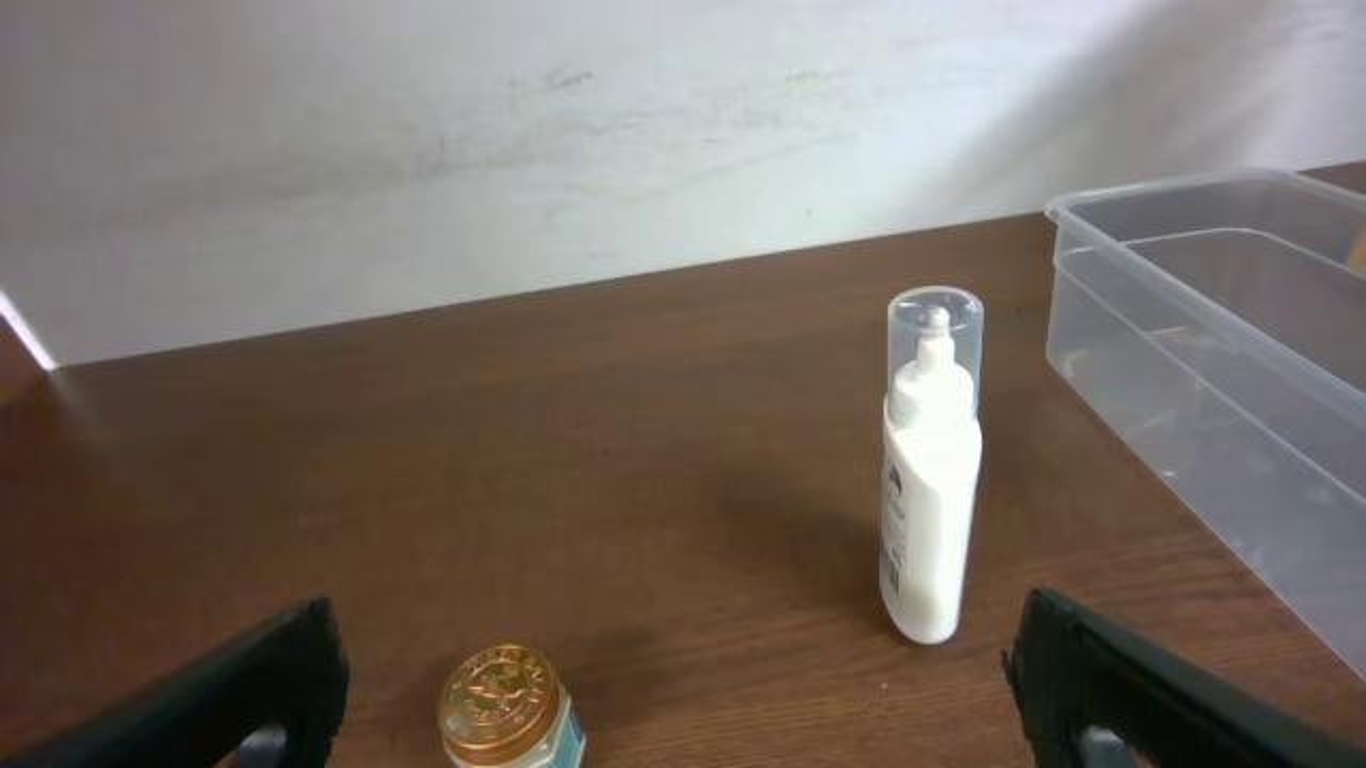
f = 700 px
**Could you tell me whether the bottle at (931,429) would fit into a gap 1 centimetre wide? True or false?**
false

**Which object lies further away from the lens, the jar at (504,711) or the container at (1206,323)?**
Probably the container.

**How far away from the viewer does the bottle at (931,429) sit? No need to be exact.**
Maybe 22 centimetres.

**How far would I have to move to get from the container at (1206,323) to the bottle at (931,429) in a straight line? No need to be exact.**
The distance is about 14 centimetres.

